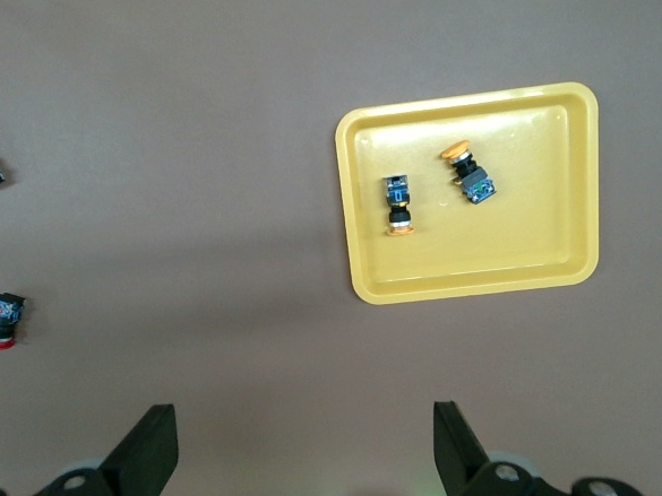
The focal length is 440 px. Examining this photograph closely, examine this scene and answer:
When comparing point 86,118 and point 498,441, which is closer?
point 86,118

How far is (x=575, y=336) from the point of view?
24.67 inches

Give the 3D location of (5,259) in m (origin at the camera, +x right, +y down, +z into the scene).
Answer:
(-0.486, 0.017, 0.650)

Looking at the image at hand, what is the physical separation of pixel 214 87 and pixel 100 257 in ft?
0.976

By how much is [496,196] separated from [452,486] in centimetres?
52.6

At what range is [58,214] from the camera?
63.2 cm

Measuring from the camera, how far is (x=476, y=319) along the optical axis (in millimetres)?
629

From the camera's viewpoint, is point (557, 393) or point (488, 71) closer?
point (488, 71)

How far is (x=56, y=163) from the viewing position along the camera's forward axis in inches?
24.35

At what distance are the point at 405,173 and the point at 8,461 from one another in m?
0.788

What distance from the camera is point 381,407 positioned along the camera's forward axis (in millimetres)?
664

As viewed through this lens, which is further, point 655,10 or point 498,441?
point 498,441

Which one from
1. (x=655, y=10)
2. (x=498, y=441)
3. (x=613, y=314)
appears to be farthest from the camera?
(x=498, y=441)

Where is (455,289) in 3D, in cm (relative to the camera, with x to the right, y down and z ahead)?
(17.0, 5.7, 59.6)

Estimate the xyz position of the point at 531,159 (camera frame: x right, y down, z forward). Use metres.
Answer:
(0.269, -0.118, 0.583)

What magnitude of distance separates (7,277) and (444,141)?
0.668 m

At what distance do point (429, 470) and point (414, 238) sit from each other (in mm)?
371

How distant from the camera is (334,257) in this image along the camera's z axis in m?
0.624

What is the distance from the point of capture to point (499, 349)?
0.636 m

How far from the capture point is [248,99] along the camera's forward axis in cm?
58.9

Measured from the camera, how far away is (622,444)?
654mm

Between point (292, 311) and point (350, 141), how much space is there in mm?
255

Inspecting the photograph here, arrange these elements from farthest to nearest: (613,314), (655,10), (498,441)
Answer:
(498,441)
(613,314)
(655,10)
